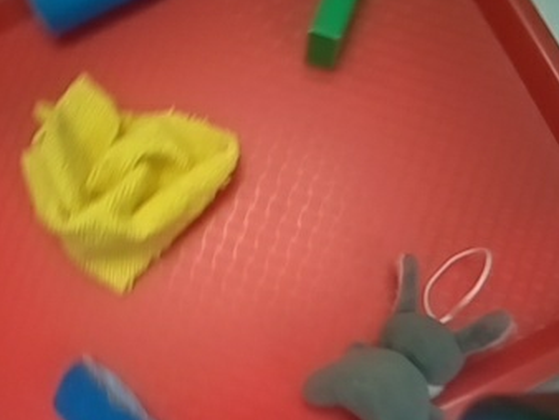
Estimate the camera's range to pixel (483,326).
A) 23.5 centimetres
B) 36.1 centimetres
A)
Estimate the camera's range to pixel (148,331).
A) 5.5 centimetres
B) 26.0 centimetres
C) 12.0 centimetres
B)
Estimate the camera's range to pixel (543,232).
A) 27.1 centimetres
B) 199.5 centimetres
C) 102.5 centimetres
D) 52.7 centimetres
A)
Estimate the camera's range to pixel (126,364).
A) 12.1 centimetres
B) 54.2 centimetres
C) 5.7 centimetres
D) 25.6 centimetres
D)
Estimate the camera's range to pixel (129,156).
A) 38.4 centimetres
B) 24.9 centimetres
B)
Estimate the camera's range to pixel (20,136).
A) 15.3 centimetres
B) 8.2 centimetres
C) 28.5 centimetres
C)
